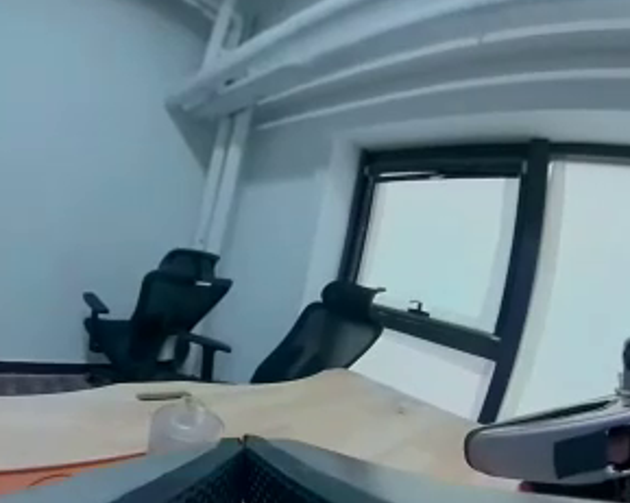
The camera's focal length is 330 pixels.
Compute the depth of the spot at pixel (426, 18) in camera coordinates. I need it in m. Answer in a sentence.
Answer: Along the camera's viewing axis, the spot at pixel (426, 18) is 1.10 m out.
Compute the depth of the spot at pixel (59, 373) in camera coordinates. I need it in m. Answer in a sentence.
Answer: Along the camera's viewing axis, the spot at pixel (59, 373) is 1.59 m out.
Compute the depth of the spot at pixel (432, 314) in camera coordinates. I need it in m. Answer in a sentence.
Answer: Along the camera's viewing axis, the spot at pixel (432, 314) is 1.59 m out.
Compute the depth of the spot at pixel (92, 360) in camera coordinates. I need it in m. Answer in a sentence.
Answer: Along the camera's viewing axis, the spot at pixel (92, 360) is 1.76 m out.
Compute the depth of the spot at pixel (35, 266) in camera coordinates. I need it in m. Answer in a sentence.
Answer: Along the camera's viewing axis, the spot at pixel (35, 266) is 1.47 m out.
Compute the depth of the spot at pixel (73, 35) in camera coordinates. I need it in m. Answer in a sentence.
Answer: Along the camera's viewing axis, the spot at pixel (73, 35) is 1.49 m out.
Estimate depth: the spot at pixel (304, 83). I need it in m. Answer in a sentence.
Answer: From the look of it, the spot at pixel (304, 83) is 1.69 m from the camera.
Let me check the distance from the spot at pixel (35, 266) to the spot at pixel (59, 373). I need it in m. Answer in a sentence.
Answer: distance from the spot at pixel (35, 266) to the spot at pixel (59, 373) is roughly 0.73 m
